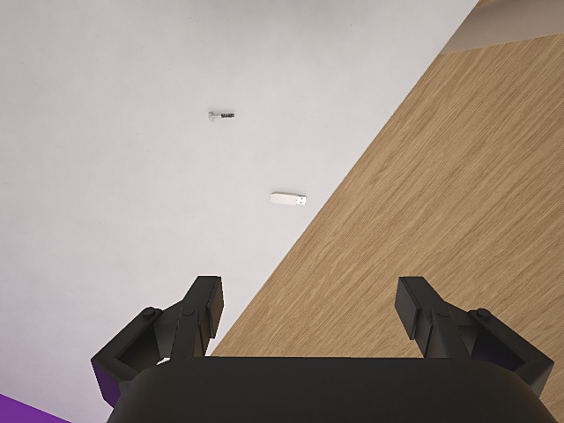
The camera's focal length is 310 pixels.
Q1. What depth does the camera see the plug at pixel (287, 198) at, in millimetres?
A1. 417

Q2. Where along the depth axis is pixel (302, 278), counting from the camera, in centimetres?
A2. 128.0

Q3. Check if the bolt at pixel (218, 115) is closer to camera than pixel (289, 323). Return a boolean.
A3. True

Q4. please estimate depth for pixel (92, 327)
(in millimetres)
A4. 524

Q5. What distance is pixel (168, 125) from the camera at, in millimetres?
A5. 394

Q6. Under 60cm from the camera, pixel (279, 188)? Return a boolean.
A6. True

